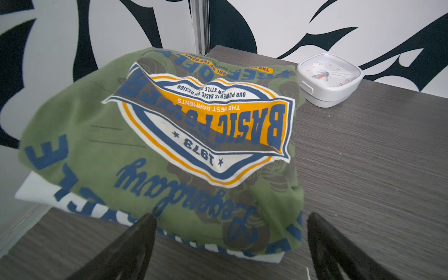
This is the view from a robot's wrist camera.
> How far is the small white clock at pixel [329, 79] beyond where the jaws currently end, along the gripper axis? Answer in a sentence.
The remaining forward travel before the fingers are even with the small white clock at pixel [329, 79] is 0.221 m.
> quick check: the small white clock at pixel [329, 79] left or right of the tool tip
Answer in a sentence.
With respect to the fingers, the small white clock at pixel [329, 79] is located on the right.
